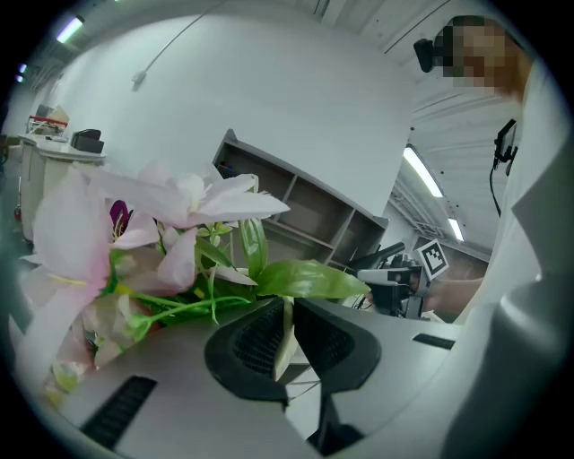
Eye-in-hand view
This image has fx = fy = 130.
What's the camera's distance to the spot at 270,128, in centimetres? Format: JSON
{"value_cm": 58.2}
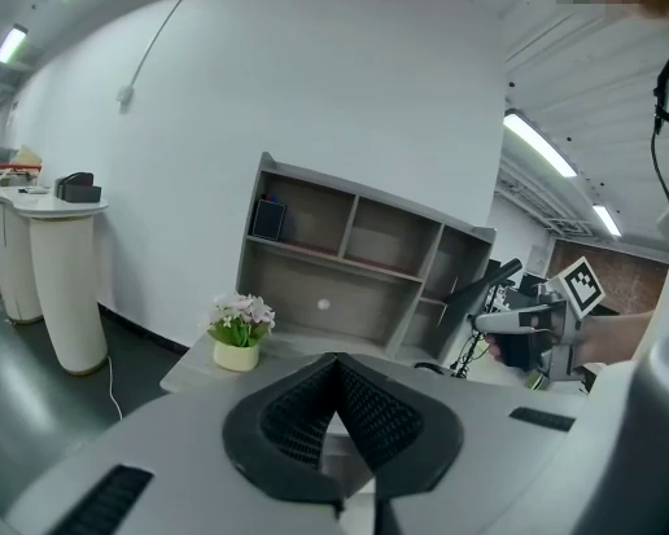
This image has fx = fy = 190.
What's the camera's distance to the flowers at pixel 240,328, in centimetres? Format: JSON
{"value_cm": 47.5}
